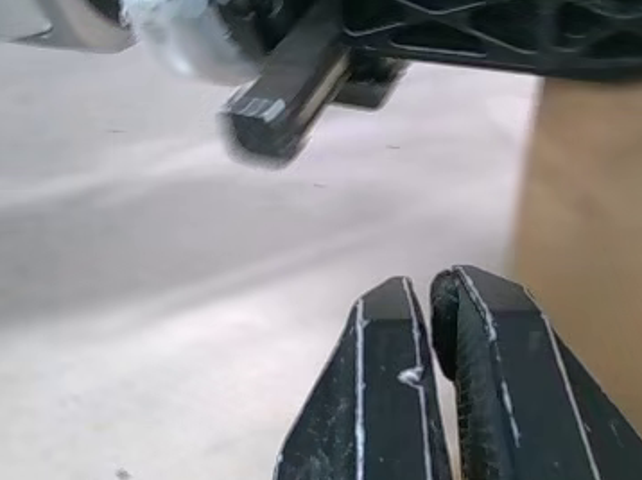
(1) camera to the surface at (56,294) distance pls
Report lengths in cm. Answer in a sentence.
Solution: In camera coordinates, the surface at (56,294) has a depth of 20.9 cm.
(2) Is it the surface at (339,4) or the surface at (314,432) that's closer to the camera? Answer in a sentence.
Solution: Between the surface at (339,4) and the surface at (314,432), the one closer to the camera is the surface at (314,432).
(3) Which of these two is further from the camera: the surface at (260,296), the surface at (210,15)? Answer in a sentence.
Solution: Ranking the surface at (260,296) and the surface at (210,15) by depth, the farther comes out as the surface at (260,296).
